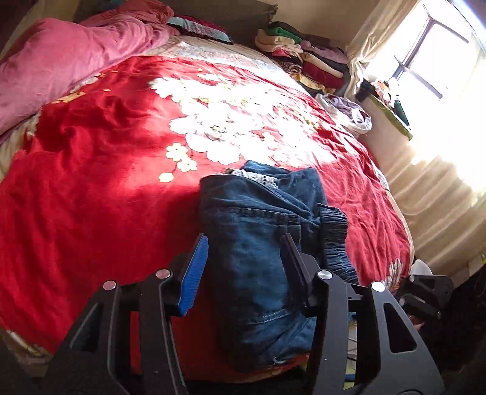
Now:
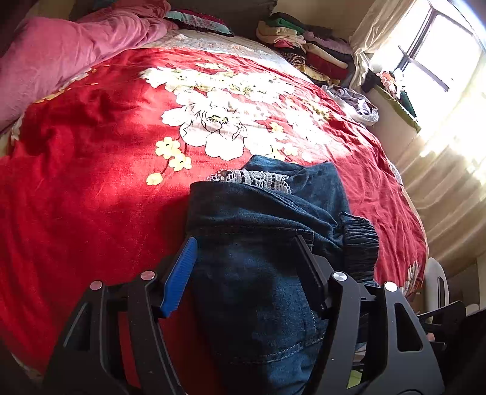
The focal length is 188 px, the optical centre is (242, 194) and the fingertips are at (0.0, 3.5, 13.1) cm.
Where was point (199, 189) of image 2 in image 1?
[210, 181]
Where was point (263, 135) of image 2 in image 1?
[256, 143]
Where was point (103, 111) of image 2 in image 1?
[118, 116]
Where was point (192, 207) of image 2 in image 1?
[203, 195]
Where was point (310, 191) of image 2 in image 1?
[293, 192]
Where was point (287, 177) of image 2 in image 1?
[275, 179]
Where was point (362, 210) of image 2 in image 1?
[342, 209]
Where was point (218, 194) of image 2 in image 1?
[227, 182]
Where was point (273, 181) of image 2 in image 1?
[264, 181]
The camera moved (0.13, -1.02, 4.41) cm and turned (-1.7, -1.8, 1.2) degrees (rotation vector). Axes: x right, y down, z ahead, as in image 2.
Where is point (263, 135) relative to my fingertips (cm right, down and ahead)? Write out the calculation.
Match in image 1: (256, 143)
Lens distortion: small
Corrected for the turn = (256, 143) rotated by (1.7, 1.8, -1.2) degrees = (261, 136)
Disparity in x = 261 - 263 = -2 px, too small to triangulate
Depth ≈ 26.2 cm
Right of the camera ≈ 3.0 cm
Down from the camera ≈ -8.6 cm
Offset = (right, down, depth) - fingertips = (3.0, -8.6, 26.2) - (0.0, 3.5, 13.1) = (3.0, -12.1, 13.1) cm
If I closed now, would that point be between the fingertips? no
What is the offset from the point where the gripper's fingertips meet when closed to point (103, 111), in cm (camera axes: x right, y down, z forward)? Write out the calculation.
Match in image 1: (118, 116)
Lens distortion: too large to triangulate
Depth ≈ 18.0 cm
Right of the camera ≈ -18.5 cm
Down from the camera ≈ -11.1 cm
Offset = (right, down, depth) - fingertips = (-18.5, -11.1, 18.0) - (0.0, 3.5, 13.1) = (-18.5, -14.6, 4.9) cm
If I closed now, would that point be between the fingertips? no
